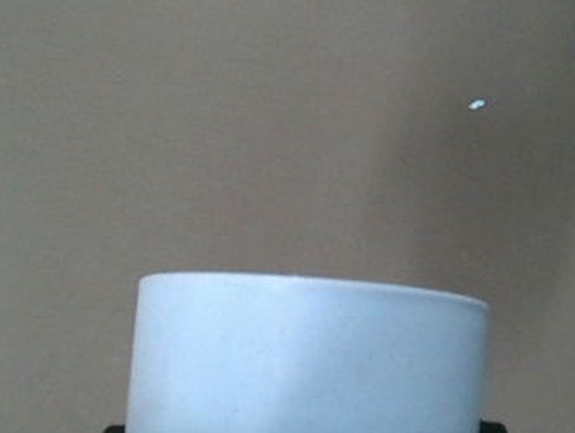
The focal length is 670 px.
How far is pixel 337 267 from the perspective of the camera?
33.4cm

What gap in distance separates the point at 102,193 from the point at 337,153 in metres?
0.119

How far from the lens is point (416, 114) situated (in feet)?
1.085

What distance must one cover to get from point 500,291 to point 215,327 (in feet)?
0.811

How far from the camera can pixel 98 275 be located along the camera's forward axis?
0.340 meters

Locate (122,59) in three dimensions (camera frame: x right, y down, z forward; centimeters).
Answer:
(-8.1, -7.8, 33.8)

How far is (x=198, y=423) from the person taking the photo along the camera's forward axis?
0.378 feet

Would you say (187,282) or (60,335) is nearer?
(187,282)

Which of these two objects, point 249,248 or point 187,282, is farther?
point 249,248

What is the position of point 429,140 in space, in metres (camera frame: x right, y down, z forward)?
(0.072, -0.038, 0.331)

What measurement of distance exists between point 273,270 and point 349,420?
8.87 inches

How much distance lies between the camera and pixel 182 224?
1.107ft

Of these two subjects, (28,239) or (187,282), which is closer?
(187,282)

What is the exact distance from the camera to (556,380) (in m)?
0.329

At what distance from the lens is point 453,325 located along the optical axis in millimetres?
121

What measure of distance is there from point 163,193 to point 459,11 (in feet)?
0.571

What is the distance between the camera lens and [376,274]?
0.333 meters

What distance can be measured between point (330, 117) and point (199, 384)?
23.4 cm

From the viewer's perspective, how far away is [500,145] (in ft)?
1.079

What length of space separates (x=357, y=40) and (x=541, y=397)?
0.669ft

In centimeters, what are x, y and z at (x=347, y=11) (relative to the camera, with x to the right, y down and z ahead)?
(3.1, -10.3, 33.2)
